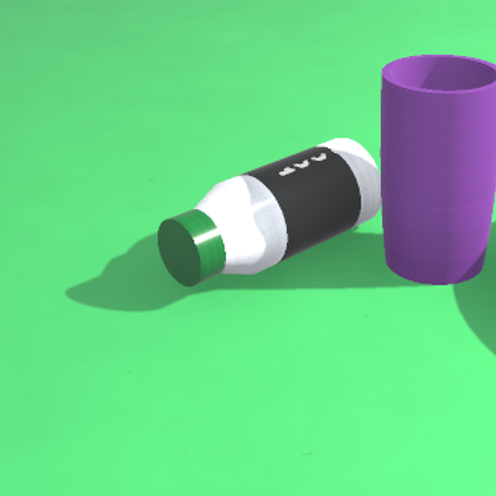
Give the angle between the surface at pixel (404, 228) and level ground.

Around 86 deg

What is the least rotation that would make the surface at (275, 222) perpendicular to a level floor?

Around 23 deg

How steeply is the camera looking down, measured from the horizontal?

Around 28 deg

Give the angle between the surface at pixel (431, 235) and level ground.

Around 86 deg

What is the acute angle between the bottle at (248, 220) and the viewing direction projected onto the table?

Around 50 deg

